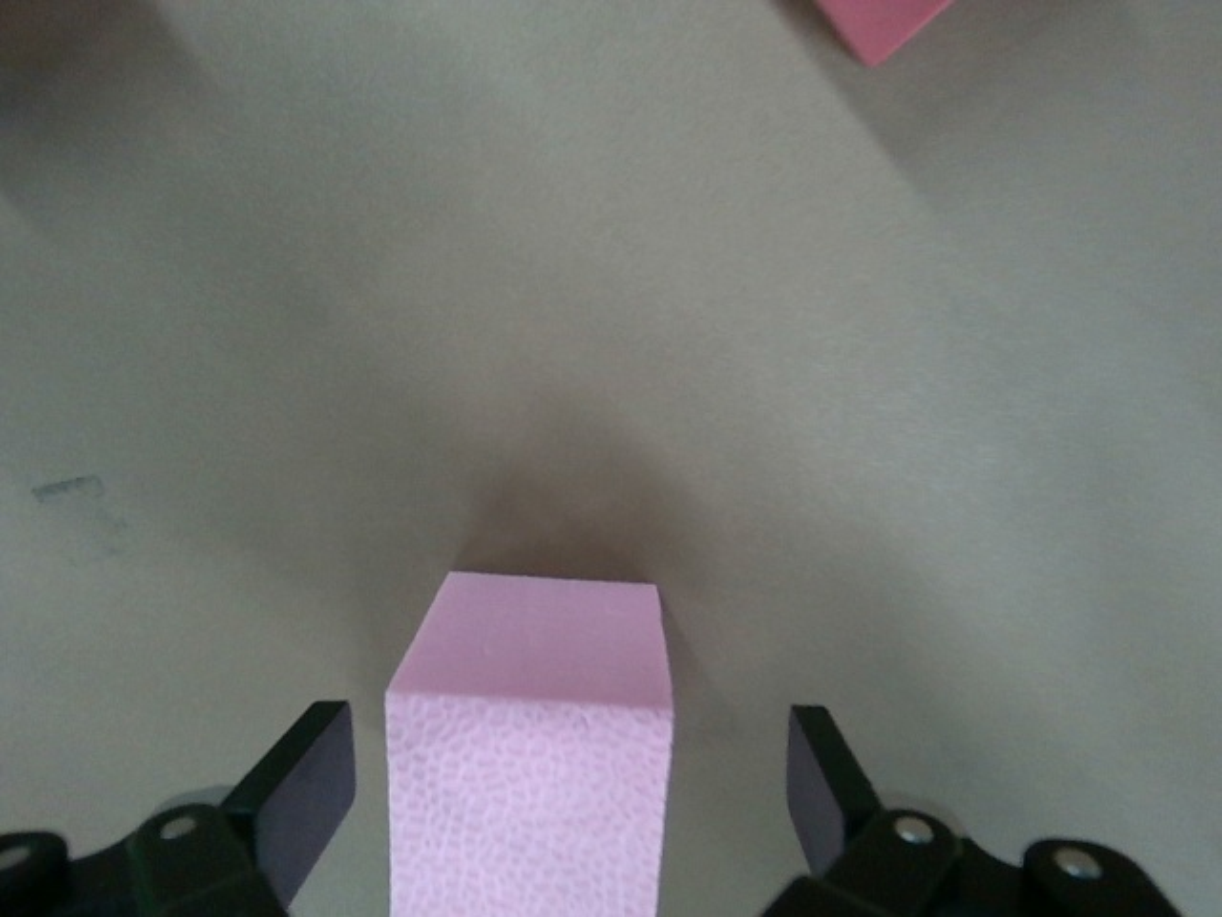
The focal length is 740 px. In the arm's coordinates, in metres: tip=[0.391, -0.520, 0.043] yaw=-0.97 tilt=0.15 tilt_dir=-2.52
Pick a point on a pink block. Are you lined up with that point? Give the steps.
Pink block: pixel (535, 747)
Spot straight below the gripper: (570, 746)
Gap right in the picture ≈ -0.006 m
Gap up in the picture ≈ 0.009 m
Picture right, in the arm's axes = (cos(yaw), sin(yaw)) = (cos(-0.97), sin(-0.97)) = (0.565, -0.825)
Picture up, in the arm's axes = (-sin(yaw), cos(yaw)) = (0.825, 0.565)
Move = gap right × picture right + gap up × picture up = -0.006 × (0.565, -0.825) + 0.009 × (0.825, 0.565) = (0.004, 0.010) m
Target = tip + move = (0.391, -0.520) + (0.004, 0.010) = (0.395, -0.510) m
Distance to move = √(0.004² + 0.010²) = 0.011 m
Lined up (within 0.02 m)? 0.011 < 0.02, so yes
